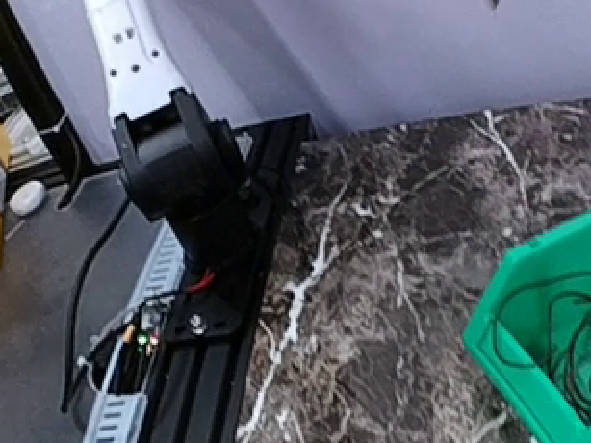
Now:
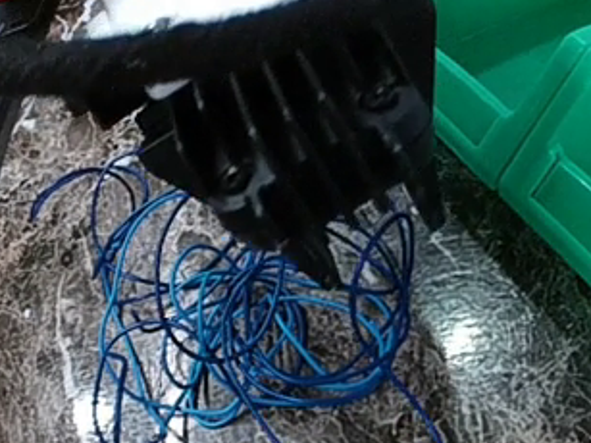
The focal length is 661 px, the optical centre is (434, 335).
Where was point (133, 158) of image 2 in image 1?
out of view
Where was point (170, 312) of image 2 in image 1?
out of view
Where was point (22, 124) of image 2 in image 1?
out of view
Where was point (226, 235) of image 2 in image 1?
out of view
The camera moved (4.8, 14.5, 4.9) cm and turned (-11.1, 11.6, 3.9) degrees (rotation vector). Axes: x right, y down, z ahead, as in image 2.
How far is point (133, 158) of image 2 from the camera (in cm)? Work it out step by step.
Match in image 1: out of view, so can't triangulate
Estimated depth ≈ 31.0 cm
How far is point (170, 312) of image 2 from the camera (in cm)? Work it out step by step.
Match in image 1: out of view, so can't triangulate
Estimated depth ≈ 26.4 cm
